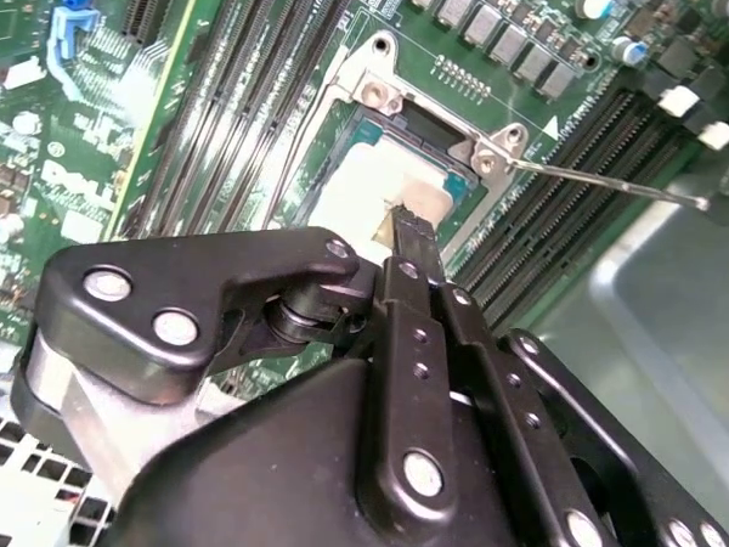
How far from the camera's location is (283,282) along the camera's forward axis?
101mm

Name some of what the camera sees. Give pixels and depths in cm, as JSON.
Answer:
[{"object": "cpu", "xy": [359, 187], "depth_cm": 17.0}]

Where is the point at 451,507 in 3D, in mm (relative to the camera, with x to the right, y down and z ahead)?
(11, 30, 61)

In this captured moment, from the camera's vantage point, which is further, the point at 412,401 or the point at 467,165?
the point at 467,165

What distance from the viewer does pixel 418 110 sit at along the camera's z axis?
164 millimetres

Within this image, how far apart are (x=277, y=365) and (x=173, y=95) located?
0.129 m

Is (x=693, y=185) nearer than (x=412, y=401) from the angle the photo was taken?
No

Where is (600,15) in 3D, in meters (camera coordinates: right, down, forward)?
(0.071, -0.078, 0.144)

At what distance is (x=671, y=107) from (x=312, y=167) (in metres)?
0.117

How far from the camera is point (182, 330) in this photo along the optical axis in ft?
0.231

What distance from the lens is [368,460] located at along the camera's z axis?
2.54 inches

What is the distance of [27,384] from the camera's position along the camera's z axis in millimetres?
75

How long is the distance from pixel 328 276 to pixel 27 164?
13.6cm

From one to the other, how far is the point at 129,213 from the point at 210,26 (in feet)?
0.215

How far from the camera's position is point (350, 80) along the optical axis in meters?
0.158

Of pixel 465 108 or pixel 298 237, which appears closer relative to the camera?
pixel 298 237

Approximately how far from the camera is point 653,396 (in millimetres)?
153

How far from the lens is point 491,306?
207 mm
